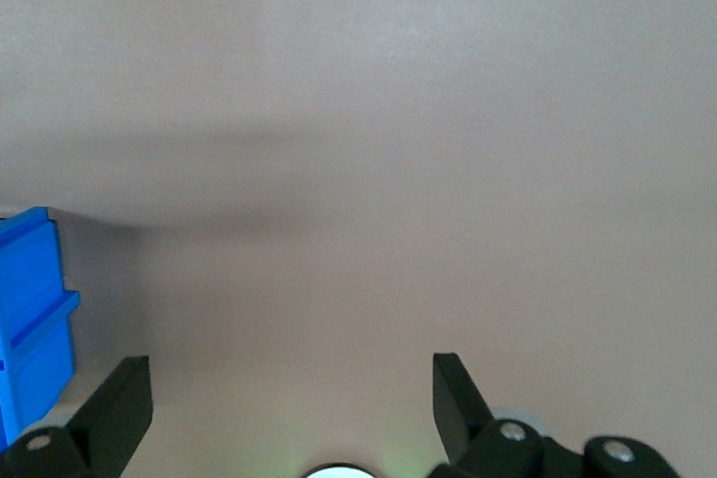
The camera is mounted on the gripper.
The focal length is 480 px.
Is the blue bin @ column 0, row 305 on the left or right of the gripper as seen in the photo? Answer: Going by the photo, left.
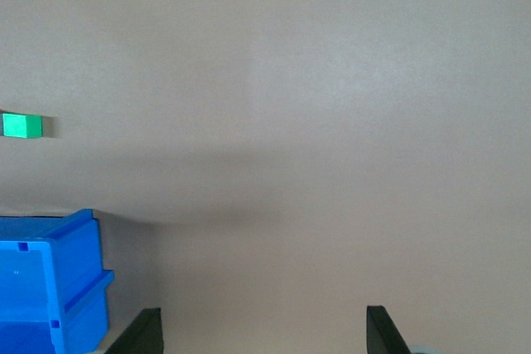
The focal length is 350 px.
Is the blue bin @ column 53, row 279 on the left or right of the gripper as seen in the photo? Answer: Going by the photo, left.
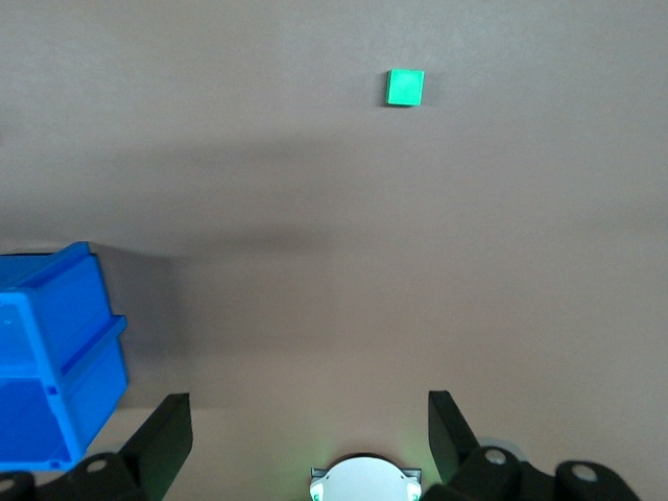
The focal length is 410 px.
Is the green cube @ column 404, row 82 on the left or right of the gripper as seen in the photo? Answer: Going by the photo, right.
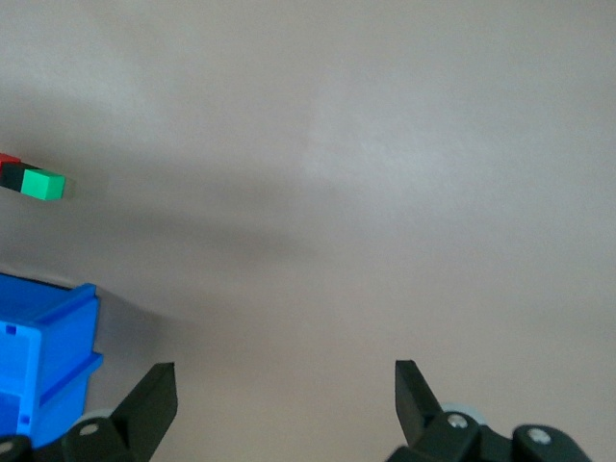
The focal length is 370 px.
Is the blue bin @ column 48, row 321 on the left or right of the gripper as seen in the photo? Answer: Going by the photo, left.
